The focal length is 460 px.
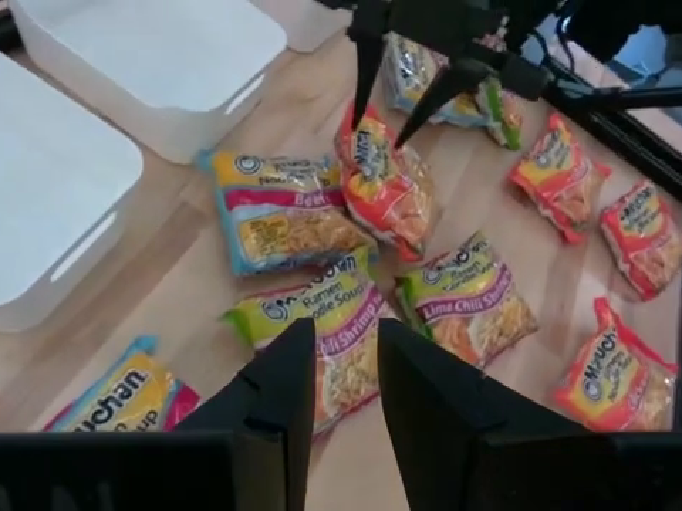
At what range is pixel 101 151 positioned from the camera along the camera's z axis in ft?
0.993

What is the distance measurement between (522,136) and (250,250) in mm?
431

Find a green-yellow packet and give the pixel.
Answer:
(321, 320)

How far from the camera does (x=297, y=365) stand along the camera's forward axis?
7.9cm

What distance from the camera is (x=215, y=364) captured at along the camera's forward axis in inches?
13.11

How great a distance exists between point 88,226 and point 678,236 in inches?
26.11

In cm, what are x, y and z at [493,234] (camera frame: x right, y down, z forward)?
(16.4, -2.2, 51.5)

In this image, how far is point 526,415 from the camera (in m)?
0.065

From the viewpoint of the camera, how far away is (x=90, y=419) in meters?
0.254

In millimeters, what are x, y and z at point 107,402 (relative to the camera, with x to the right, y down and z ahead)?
(-139, 87, 261)

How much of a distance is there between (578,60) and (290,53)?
0.486 m

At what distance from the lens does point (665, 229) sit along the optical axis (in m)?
0.596

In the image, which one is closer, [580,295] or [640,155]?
[580,295]

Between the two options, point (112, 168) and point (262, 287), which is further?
point (262, 287)

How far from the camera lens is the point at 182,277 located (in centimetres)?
35.0

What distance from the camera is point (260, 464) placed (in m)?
0.041

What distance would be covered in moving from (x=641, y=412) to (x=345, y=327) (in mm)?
304

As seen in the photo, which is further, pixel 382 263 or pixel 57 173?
pixel 382 263
